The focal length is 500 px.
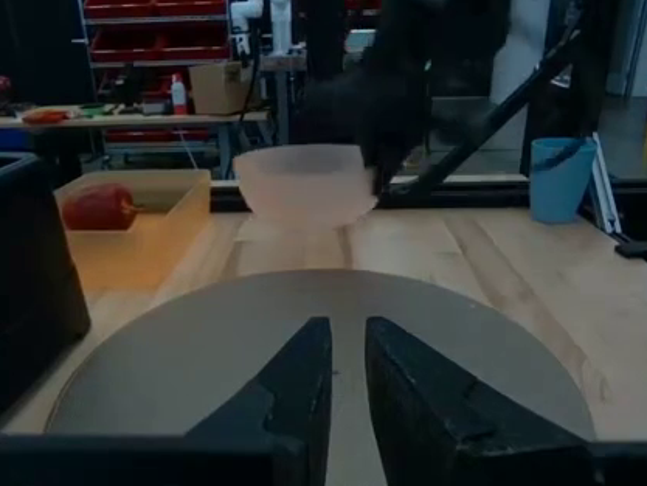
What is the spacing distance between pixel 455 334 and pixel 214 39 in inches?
144.24

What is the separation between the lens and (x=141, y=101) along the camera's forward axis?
3.536 meters

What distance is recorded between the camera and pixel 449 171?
821 millimetres

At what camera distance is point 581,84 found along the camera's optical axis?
2.357ft

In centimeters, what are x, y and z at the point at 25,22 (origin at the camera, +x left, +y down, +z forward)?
(226.7, -167.5, 376.8)

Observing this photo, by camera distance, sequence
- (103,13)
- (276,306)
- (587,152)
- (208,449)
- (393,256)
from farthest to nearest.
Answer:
(103,13)
(587,152)
(393,256)
(276,306)
(208,449)

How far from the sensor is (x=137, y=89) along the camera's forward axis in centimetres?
352.7

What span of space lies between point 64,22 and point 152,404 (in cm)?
432.7

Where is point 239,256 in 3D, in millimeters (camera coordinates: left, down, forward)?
(104, 18, 618)

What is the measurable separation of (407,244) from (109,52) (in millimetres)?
3650

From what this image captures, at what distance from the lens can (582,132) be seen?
73.7 centimetres

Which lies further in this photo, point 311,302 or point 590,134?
point 590,134

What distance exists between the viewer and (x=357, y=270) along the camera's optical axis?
57.0 cm

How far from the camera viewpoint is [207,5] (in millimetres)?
3536

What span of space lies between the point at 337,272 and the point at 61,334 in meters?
0.284

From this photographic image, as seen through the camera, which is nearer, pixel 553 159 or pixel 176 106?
pixel 553 159

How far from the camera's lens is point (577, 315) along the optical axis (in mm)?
474

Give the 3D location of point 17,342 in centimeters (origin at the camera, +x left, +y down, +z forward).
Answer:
(22.8, 7.4, 36.4)

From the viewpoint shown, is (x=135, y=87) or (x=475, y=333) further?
(x=135, y=87)

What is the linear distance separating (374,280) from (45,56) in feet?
13.936

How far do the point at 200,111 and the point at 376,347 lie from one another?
3.185 meters

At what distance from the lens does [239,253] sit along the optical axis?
62.9 cm

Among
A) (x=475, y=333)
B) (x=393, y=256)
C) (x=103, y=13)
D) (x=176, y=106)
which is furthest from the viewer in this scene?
(x=103, y=13)
